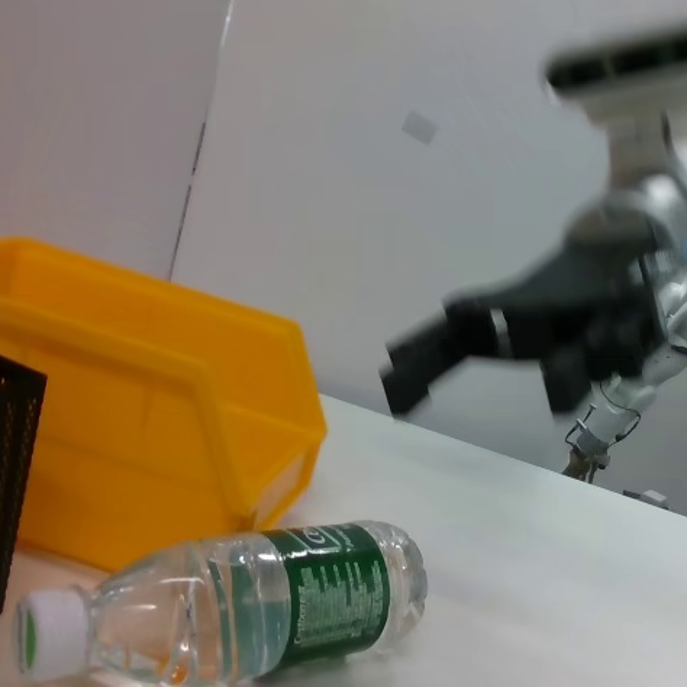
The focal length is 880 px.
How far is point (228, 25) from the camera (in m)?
0.812
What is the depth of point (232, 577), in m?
0.357
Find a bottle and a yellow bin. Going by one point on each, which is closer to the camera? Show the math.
Bottle: at (226, 610), depth ~ 35.0 cm
Yellow bin: at (181, 426), depth ~ 40.4 cm
Comparison: 35.0 < 40.4
Closer to the camera: bottle
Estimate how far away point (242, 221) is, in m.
0.847
